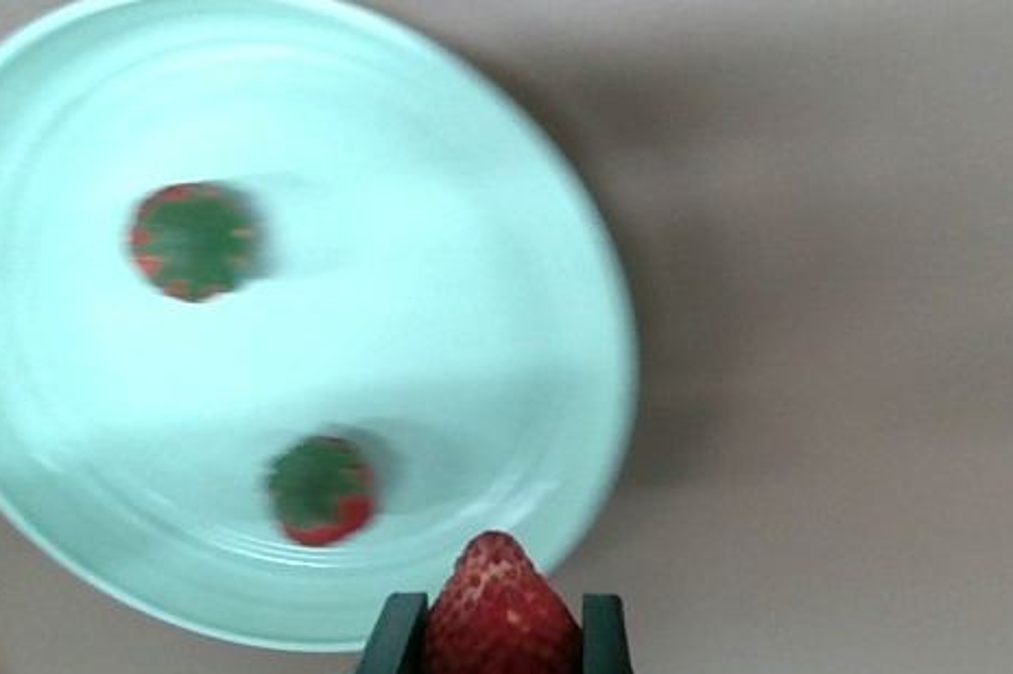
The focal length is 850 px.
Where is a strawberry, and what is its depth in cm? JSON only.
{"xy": [498, 651], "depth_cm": 13.6}
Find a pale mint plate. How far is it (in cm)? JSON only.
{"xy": [507, 227], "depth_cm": 22.8}
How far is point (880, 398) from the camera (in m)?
0.25
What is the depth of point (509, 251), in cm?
23.1
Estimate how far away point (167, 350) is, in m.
0.25
